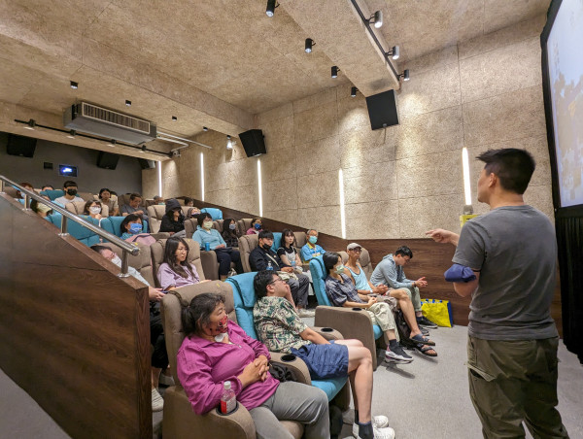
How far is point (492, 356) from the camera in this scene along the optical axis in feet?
3.70

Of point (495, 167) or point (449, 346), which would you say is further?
point (449, 346)

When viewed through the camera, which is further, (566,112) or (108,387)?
(566,112)

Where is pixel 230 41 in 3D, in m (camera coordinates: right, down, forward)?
(-0.86, -2.53, 4.11)

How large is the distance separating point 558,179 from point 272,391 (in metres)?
3.84

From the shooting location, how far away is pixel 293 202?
5.97 metres

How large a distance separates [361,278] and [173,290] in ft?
7.60

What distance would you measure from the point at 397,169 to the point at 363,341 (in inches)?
122

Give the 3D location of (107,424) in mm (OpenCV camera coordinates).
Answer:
(-966, 1078, 1521)

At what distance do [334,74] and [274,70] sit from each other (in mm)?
1086

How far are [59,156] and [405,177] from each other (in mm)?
8754

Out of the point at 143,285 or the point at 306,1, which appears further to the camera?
the point at 306,1

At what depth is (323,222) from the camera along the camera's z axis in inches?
219

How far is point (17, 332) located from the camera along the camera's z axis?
221 centimetres

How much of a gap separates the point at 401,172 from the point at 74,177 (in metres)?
8.53

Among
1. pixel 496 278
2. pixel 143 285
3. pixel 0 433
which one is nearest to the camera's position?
pixel 496 278

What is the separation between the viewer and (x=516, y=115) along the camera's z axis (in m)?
3.85

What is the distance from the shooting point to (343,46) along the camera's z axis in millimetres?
3658

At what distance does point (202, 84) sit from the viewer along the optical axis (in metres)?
5.30

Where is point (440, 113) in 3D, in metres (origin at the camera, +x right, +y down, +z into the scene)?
(2.25, -1.61, 4.38)

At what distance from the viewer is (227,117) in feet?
19.7

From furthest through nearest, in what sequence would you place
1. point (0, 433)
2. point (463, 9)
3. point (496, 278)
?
1. point (463, 9)
2. point (0, 433)
3. point (496, 278)

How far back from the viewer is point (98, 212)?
457 centimetres
